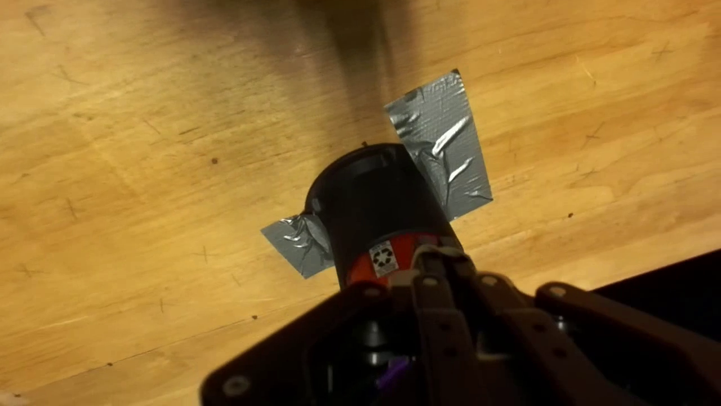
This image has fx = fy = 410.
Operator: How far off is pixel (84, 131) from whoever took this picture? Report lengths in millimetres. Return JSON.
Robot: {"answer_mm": 223}
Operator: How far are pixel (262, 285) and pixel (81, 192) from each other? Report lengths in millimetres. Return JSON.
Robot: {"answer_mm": 147}
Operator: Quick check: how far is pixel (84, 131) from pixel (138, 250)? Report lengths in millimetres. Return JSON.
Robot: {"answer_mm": 96}
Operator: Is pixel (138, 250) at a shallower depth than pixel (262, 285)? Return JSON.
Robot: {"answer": true}
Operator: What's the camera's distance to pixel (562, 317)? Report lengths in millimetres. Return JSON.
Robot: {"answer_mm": 113}
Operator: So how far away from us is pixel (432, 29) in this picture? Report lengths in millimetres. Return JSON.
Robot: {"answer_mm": 227}
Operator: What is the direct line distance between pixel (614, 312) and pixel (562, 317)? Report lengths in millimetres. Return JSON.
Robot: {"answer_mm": 13}
